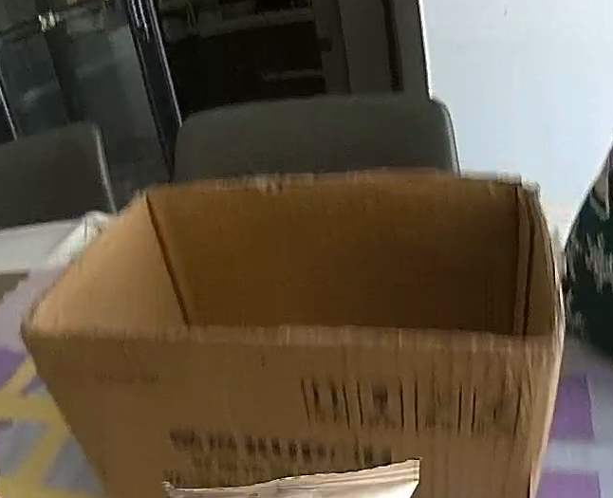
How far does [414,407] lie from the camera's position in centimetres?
20.6

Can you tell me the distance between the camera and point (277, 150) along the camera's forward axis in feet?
2.470

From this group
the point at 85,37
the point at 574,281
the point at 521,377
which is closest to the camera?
the point at 521,377

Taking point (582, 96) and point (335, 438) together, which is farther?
point (582, 96)

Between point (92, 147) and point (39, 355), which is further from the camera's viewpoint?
point (92, 147)

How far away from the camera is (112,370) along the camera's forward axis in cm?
23.8

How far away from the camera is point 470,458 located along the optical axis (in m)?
0.212

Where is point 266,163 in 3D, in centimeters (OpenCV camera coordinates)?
(-5.1, -11.3, 75.8)

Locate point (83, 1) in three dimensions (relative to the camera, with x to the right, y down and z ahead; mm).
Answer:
(-653, -799, 1597)

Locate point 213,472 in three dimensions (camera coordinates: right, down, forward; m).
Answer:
(-0.045, 0.106, 0.262)

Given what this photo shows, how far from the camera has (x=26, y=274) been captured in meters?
0.694

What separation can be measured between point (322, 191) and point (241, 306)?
0.105 meters

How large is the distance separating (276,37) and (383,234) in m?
3.279

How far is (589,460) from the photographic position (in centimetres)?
30.7

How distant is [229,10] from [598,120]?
2.817 m

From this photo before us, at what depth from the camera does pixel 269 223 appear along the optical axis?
354 millimetres

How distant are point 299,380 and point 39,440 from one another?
29.0cm

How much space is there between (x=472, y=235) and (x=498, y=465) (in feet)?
0.479

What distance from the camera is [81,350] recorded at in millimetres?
237

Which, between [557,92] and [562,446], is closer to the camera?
[562,446]

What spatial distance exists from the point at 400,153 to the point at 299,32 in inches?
112.23

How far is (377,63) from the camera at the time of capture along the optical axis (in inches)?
61.49

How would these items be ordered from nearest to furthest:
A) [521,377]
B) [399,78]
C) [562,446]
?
[521,377], [562,446], [399,78]
